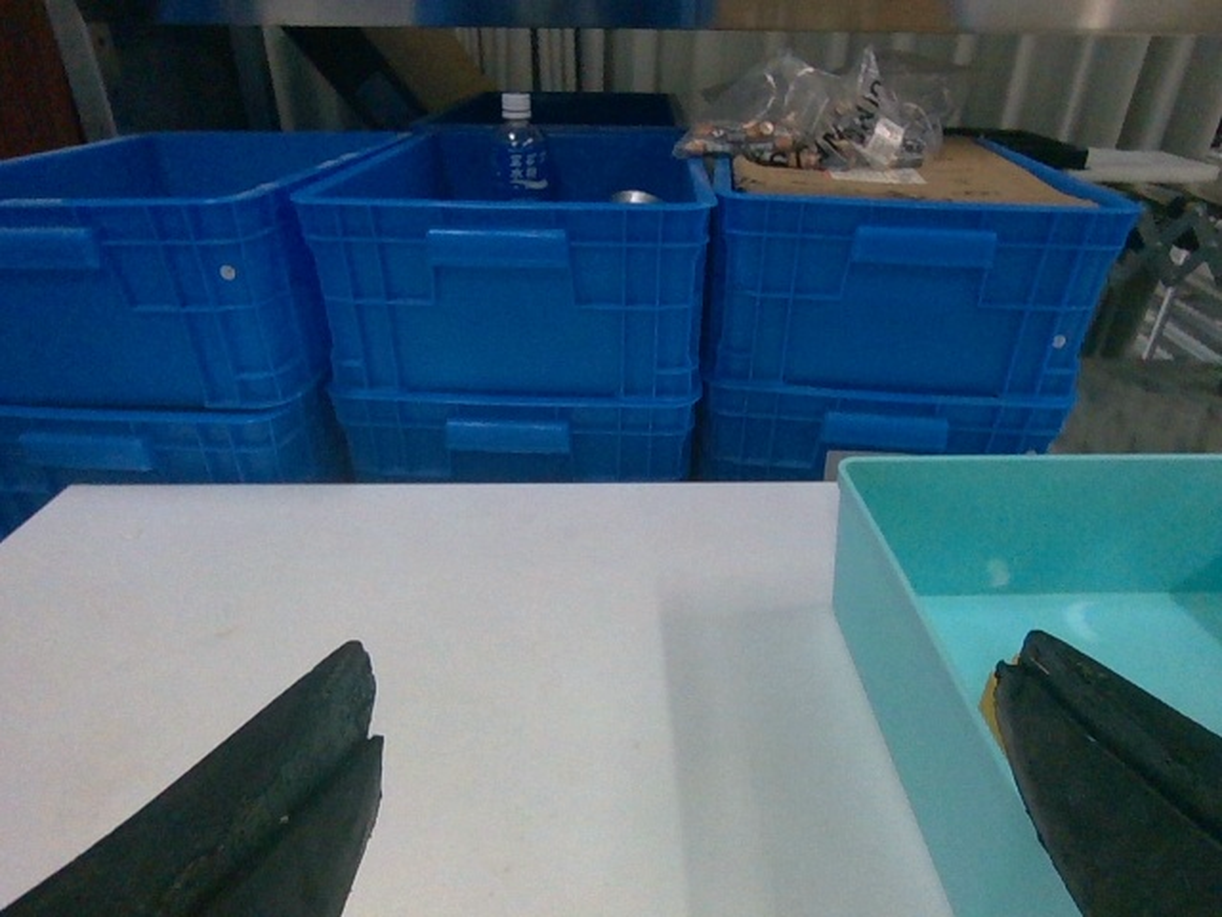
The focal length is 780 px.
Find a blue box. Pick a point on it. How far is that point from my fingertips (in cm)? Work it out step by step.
Where the fingertips would meet: at (696, 653), depth ≈ 10.0 cm
Blue box: at (455, 287), depth ≈ 59.1 cm
Forward = object depth - fingertip depth = 59.1 - 10.0 = 49.1 cm
Right of the fingertips ≈ -14.2 cm
Down from the fingertips ≈ -16.9 cm
Distance = √(forward² + right² + down²) = √(49.1² + (-14.2)² + (-16.9)²) = 53.8 cm
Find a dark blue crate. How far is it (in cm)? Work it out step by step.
Position in the image: (409, 438)
Edges: (348, 436), (689, 438)
Size in pixels = √((689 - 348)² + (438 - 436)²) = 341 px
Physical size ≈ 29.4 cm
Distance = focal length · physical size / size in pixels = 780 · 29.4 / 341 = 67.2 cm
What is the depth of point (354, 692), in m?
0.096
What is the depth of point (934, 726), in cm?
32.2
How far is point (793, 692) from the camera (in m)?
0.426
